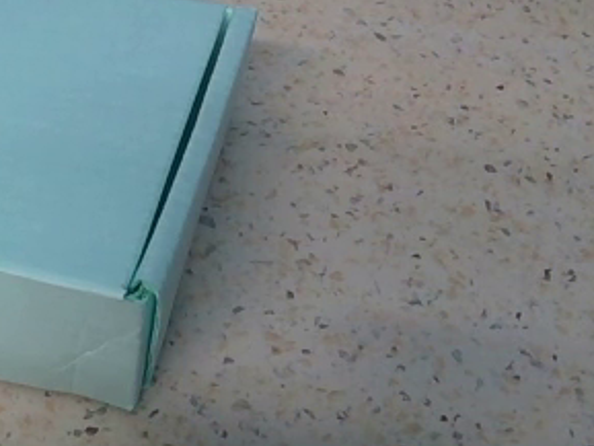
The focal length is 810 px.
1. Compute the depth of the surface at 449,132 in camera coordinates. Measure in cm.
Maybe 26.6 centimeters.
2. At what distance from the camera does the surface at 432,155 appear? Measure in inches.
Estimated at 10.2 inches.
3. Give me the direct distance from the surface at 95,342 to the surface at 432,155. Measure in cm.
Close to 13.1 centimeters.
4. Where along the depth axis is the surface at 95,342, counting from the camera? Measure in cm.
Approximately 16.9 centimeters.
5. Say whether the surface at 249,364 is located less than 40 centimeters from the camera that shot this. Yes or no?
yes
